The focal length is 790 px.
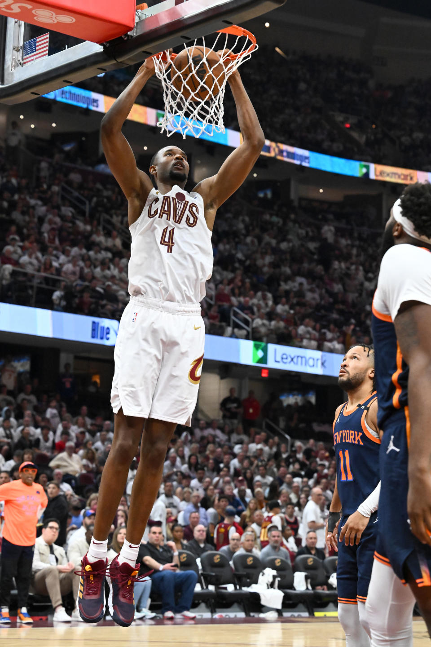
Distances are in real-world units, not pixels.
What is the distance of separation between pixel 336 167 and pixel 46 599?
19.5 m

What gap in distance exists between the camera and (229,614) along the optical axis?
1148 cm

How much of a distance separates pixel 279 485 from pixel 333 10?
18.2 meters

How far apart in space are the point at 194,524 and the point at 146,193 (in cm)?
850

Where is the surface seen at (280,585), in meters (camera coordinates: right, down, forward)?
(0.96, 3.84, 11.60)

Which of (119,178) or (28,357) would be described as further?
(28,357)

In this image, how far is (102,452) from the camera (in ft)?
49.0

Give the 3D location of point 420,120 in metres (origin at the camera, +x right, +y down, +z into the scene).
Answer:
(7.49, -7.41, 28.91)

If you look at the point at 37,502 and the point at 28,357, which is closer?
the point at 37,502

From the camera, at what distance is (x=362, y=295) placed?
24.8m

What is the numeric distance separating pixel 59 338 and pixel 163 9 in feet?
43.5

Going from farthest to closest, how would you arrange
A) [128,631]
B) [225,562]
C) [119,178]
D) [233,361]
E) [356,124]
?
[356,124] > [233,361] > [225,562] > [128,631] > [119,178]

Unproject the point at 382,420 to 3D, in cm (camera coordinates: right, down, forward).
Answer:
(60, 35, 283)

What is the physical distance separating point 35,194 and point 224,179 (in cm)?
1586

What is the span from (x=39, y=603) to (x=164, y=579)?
5.30ft

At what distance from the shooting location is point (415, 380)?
256cm

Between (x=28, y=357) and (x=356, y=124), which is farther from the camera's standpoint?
(x=356, y=124)

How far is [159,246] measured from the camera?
4.28 meters

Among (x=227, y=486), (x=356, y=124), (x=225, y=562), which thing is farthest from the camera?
(x=356, y=124)

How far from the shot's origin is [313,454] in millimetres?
19125

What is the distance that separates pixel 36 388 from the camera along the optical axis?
18203 millimetres

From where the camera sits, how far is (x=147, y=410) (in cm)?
414

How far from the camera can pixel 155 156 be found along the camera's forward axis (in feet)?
15.2
